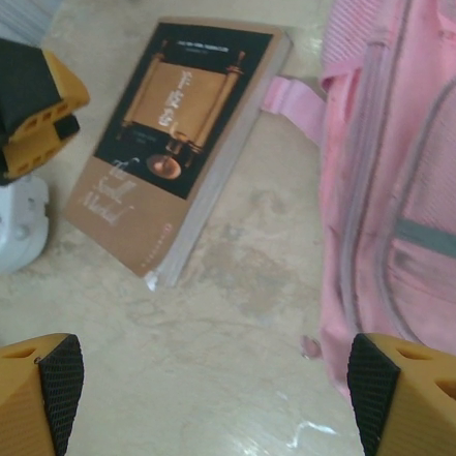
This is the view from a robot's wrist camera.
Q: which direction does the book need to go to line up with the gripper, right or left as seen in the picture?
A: right
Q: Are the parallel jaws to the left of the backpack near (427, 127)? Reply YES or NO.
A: YES
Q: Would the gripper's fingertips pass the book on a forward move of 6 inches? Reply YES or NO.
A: NO
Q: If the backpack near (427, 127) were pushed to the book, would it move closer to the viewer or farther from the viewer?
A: farther
